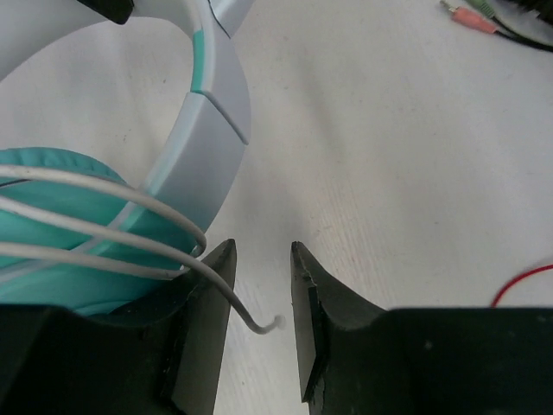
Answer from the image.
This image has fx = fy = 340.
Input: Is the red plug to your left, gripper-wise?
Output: no
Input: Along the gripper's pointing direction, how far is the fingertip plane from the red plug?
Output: approx. 19.7 centimeters
